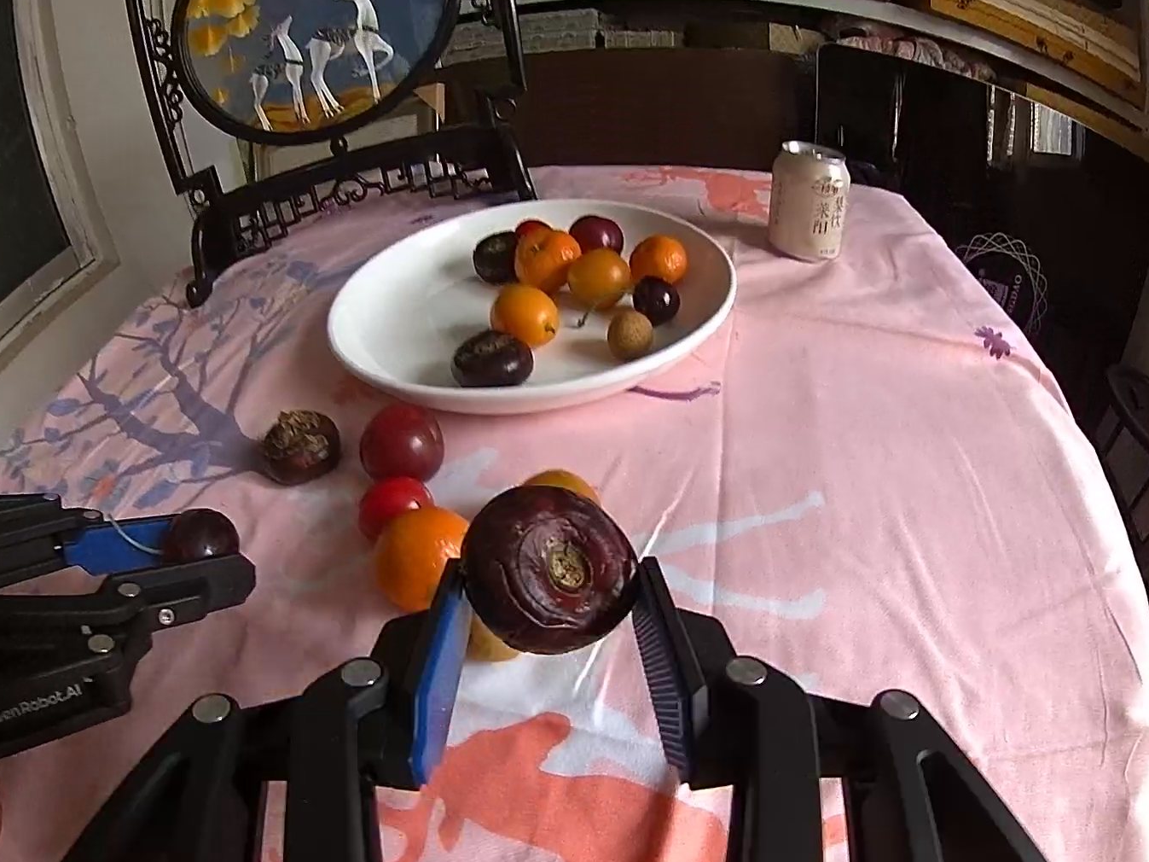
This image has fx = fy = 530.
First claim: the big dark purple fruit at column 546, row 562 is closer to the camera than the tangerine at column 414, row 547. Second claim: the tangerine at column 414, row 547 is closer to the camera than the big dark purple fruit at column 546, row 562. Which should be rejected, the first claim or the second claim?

the second claim

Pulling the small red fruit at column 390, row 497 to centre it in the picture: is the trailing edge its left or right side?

left

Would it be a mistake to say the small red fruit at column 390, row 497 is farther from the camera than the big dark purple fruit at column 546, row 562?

no

